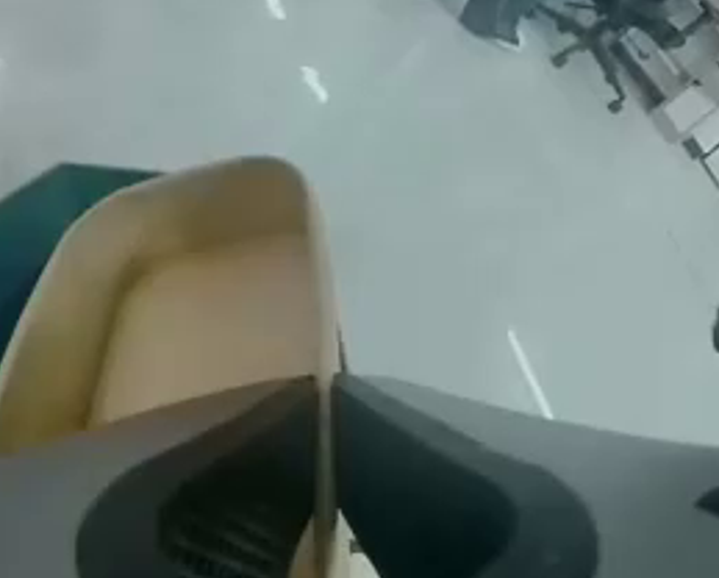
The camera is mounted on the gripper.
Q1. I want to know how far point column 370, row 273 is from point column 198, row 118. Give it in cm.
A1. Around 36.3 centimeters, point to point.

Q2. I want to know how far point column 476, row 87 is from point column 714, row 76. Give it in cm.
A2. Around 190.8 centimeters, point to point.

Q3. I want to know how far point column 334, row 87 is from point column 506, row 29. Give it in cm.
A3. Around 90.0 centimeters, point to point.

Q4. Could you estimate how far point column 370, row 273 is from the camera (cm)?
A4. The depth is 65.0 centimeters.

Q5. Which one is less deep in the scene, point column 714, row 76 or point column 353, row 129?
A5. Point column 353, row 129 is closer.

Q6. What distance is point column 334, row 87 from the camera at (cm)?
A6. Its depth is about 77.1 centimeters.

Q7. Is the distance from the camera to point column 506, row 29 smaller than the distance from the camera to point column 198, row 118?
A7. no

Q8. 300 centimeters: is point column 476, row 87 farther than that from the camera?
A8. no

